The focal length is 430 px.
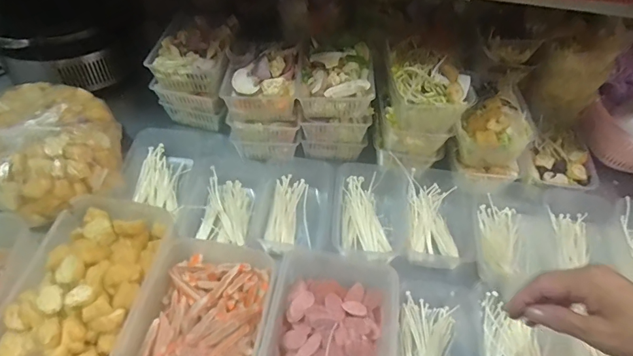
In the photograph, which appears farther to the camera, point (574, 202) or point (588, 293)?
point (574, 202)

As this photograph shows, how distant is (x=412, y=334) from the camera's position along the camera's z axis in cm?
54.0

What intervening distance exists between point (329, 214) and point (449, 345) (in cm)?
24.0

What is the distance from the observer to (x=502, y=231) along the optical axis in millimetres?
618

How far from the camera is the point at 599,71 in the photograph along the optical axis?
25.71 inches

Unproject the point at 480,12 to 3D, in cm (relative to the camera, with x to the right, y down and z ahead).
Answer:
(24.2, -24.5, 63.4)

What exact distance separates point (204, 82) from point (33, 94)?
27.5 cm

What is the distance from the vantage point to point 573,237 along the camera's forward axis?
2.027 ft

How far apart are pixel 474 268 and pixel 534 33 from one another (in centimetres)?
36.1

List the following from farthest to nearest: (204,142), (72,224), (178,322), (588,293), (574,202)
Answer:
1. (204,142)
2. (574,202)
3. (72,224)
4. (178,322)
5. (588,293)

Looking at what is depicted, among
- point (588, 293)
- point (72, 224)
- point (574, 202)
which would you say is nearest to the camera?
point (588, 293)

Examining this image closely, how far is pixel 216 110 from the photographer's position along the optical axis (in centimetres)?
70.8

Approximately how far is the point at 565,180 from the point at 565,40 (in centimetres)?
20.5

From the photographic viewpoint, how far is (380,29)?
2.211 feet

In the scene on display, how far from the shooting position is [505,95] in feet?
2.182

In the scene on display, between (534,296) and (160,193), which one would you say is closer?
(534,296)

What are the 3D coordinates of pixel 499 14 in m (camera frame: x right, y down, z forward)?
(0.271, -0.242, 0.635)

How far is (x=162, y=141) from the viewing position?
70.9cm

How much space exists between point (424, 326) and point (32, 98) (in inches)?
26.42

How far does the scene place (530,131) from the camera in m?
0.622

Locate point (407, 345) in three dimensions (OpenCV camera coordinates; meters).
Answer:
(0.113, 0.208, 0.535)

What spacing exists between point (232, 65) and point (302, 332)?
0.400 m

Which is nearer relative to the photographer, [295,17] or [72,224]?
[72,224]
